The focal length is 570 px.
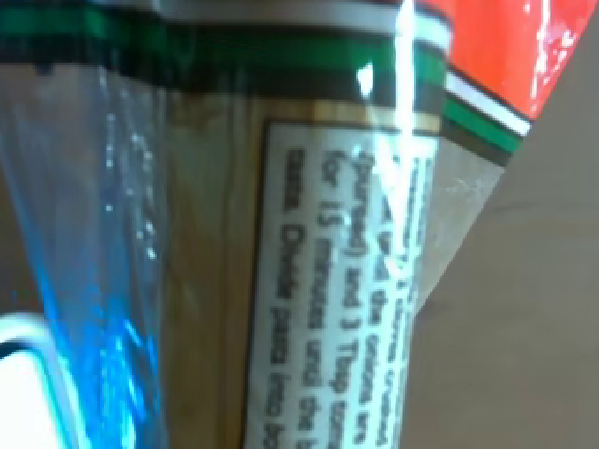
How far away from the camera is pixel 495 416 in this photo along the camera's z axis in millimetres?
265

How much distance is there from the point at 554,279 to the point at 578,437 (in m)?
0.076

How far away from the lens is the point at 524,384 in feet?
0.850

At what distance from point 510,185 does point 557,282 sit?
46 millimetres

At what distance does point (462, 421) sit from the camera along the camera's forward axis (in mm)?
268

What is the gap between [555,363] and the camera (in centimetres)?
25.4

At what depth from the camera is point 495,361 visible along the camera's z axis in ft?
0.849

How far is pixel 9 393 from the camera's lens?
0.198 meters

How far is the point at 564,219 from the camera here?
0.239m

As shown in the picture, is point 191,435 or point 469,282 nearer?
point 191,435

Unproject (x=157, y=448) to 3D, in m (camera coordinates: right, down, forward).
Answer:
(-0.015, 0.024, 0.060)

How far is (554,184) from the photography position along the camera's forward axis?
0.237 meters

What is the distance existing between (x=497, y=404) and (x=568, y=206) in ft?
0.310

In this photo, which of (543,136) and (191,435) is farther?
(543,136)

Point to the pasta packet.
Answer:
[305, 242]

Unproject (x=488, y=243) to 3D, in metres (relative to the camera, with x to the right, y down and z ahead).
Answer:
(0.080, 0.008, 0.247)
